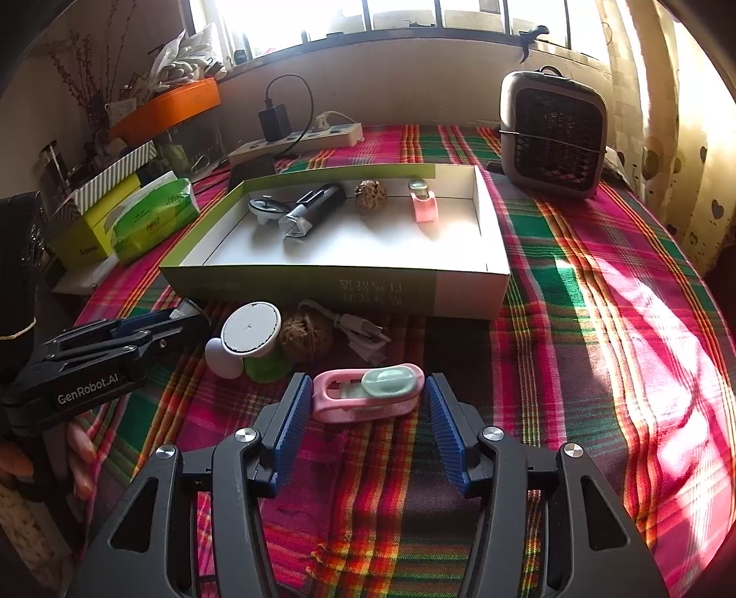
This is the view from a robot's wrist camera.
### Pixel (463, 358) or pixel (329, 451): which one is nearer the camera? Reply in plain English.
Pixel (329, 451) is closer to the camera.

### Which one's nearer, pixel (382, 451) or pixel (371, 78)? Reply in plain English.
Closer: pixel (382, 451)

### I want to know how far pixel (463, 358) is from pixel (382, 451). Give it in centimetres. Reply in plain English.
Looks like 6.2cm.

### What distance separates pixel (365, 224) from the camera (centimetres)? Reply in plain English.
It's roughly 22.9cm from the lens.

